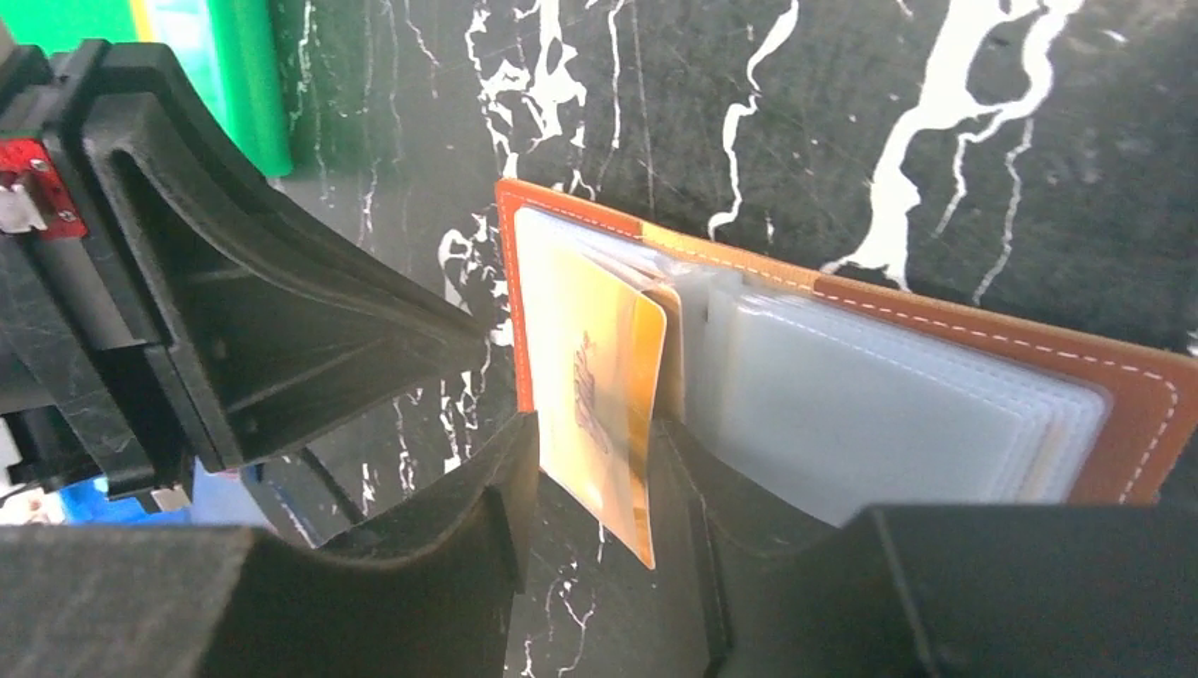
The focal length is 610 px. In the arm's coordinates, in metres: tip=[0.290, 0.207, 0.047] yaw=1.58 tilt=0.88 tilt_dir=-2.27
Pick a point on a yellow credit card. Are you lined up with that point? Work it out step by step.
Yellow credit card: pixel (601, 375)
Going straight down, the gripper lands at: (600, 402)
Offset right in the image ≈ 0.000 m
Offset up in the image ≈ 0.008 m
Image right, in the arm's axes = (cos(yaw), sin(yaw)) = (cos(1.58), sin(1.58)) = (-0.009, 1.000)
Image up, in the arm's axes = (-sin(yaw), cos(yaw)) = (-1.000, -0.009)
Move = offset right × image right + offset up × image up = 0.000 × (-0.009, 1.000) + 0.008 × (-1.000, -0.009) = (-0.008, 0.000) m
Goal = tip + move = (0.290, 0.207) + (-0.008, 0.000) = (0.282, 0.207) m
Length of the move = √((-0.008)² + 0.000²) = 0.008 m
Lined up (within 0.02 m)? 0.008 < 0.02, so yes
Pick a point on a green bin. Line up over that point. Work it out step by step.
Green bin: pixel (212, 71)
Going straight down, the gripper lands at: (600, 402)
Offset right in the image ≈ -0.196 m
Offset up in the image ≈ 0.088 m
Image right, in the arm's axes = (cos(yaw), sin(yaw)) = (cos(1.58), sin(1.58)) = (-0.009, 1.000)
Image up, in the arm's axes = (-sin(yaw), cos(yaw)) = (-1.000, -0.009)
Move = offset right × image right + offset up × image up = -0.196 × (-0.009, 1.000) + 0.088 × (-1.000, -0.009) = (-0.086, -0.197) m
Goal = tip + move = (0.290, 0.207) + (-0.086, -0.197) = (0.204, 0.010) m
Length of the move = √((-0.086)² + (-0.197)²) = 0.215 m
Lined up before moving (within 0.02 m)? 0.215 ≥ 0.02, so no
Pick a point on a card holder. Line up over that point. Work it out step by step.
Card holder: pixel (989, 332)
Going straight down, the gripper lands at: (600, 402)
Offset right in the image ≈ 0.078 m
Offset up in the image ≈ 0.032 m
Image right, in the arm's axes = (cos(yaw), sin(yaw)) = (cos(1.58), sin(1.58)) = (-0.009, 1.000)
Image up, in the arm's axes = (-sin(yaw), cos(yaw)) = (-1.000, -0.009)
Move = offset right × image right + offset up × image up = 0.078 × (-0.009, 1.000) + 0.032 × (-1.000, -0.009) = (-0.033, 0.078) m
Goal = tip + move = (0.290, 0.207) + (-0.033, 0.078) = (0.257, 0.285) m
Length of the move = √((-0.033)² + 0.078²) = 0.085 m
Lined up before moving (within 0.02 m)? 0.085 ≥ 0.02, so no
